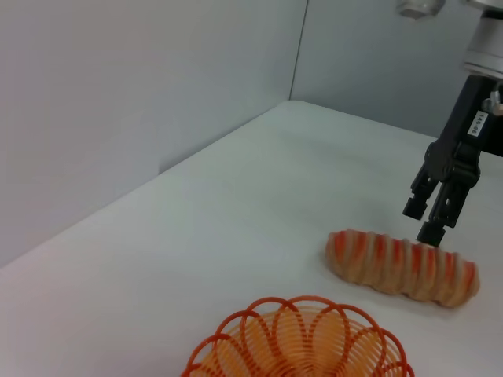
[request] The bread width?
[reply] 5.2 centimeters
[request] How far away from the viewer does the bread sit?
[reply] 42.9 centimeters
